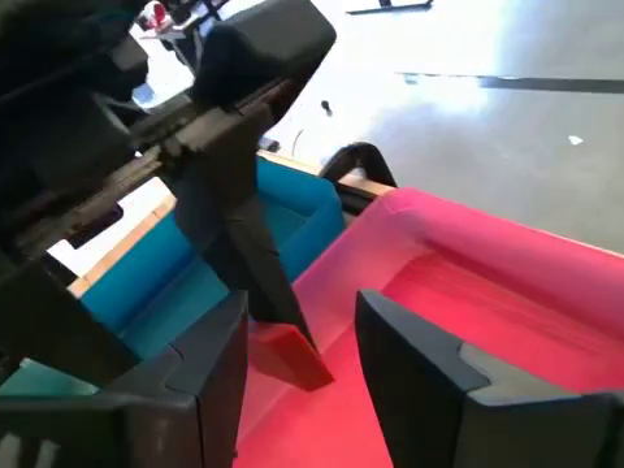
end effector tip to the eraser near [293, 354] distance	0.021 m
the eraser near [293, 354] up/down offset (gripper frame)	down 0.020 m
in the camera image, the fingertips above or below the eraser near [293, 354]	above
